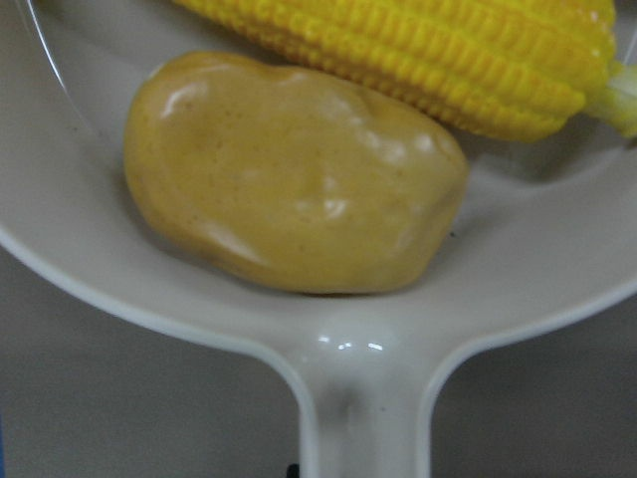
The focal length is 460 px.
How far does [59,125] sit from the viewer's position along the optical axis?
0.141 metres

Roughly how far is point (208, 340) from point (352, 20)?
8.3cm

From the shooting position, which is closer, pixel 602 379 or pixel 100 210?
pixel 100 210

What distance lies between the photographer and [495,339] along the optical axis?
10.7cm

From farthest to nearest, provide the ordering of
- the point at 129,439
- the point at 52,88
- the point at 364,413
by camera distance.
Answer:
the point at 129,439, the point at 52,88, the point at 364,413

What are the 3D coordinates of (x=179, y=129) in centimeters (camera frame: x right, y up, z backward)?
(-3.5, 2.8, -11.6)

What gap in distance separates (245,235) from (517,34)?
8.1 centimetres

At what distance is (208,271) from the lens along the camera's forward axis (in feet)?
0.410

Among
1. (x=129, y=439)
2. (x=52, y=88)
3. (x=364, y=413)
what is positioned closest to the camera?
(x=364, y=413)

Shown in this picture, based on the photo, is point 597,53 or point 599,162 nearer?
point 597,53

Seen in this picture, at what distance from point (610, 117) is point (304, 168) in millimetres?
90

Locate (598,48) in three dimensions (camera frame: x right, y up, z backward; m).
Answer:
(0.070, 0.048, -0.115)

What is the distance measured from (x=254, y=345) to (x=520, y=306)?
2.55 inches

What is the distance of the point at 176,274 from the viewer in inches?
4.77

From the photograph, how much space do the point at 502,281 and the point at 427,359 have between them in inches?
1.21

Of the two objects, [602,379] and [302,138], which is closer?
[302,138]

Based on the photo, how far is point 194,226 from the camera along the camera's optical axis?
0.119 metres

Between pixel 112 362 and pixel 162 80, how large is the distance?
0.105 metres

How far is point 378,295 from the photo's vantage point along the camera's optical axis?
0.129 metres

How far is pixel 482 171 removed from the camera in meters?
0.157

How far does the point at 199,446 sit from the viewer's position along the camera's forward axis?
0.576ft

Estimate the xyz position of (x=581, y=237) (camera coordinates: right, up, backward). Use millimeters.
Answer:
(71, 1, -125)

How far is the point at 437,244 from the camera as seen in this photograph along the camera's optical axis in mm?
127
